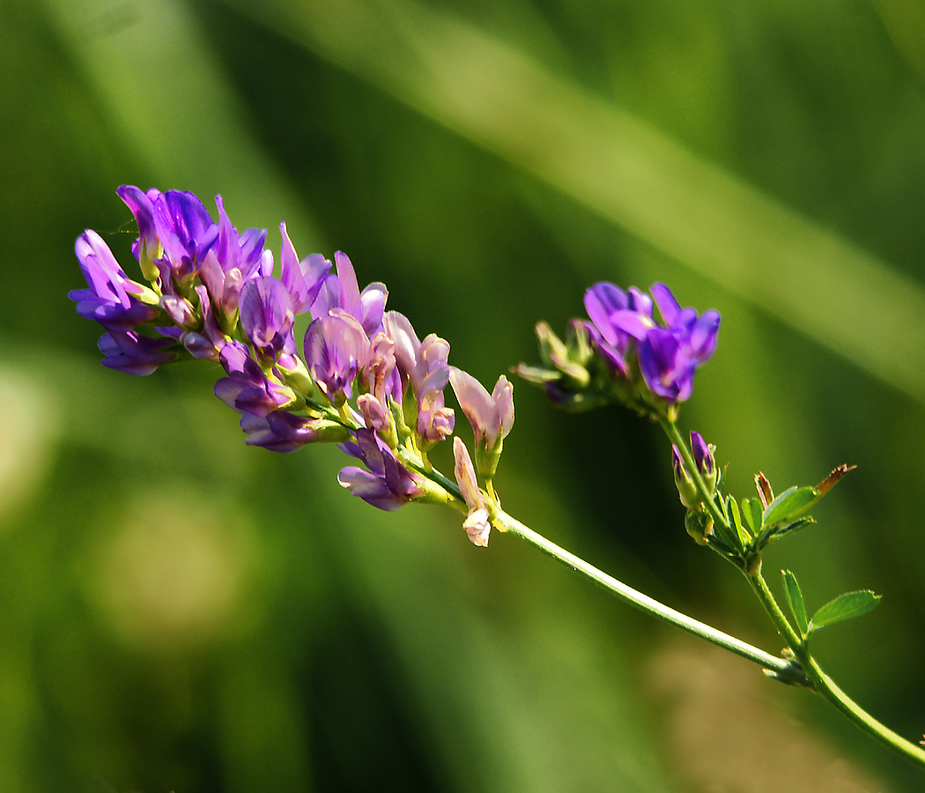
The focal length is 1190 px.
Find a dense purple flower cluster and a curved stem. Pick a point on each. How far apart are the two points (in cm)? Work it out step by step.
Dense purple flower cluster: pixel (266, 360), depth ≈ 10.1 cm
Curved stem: pixel (653, 606), depth ≈ 8.7 cm
Difference in the image plane ≈ 3.6 cm
Depth difference = 10.1 - 8.7 = 1.4 cm
Total distance = √(difference in the image plane² + depth difference²) = √(3.6² + 1.4²) = 3.9 cm
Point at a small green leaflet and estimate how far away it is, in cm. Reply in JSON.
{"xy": [844, 608], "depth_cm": 10.1}
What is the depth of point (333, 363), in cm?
10.1
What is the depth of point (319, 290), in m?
0.105
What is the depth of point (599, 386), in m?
0.104
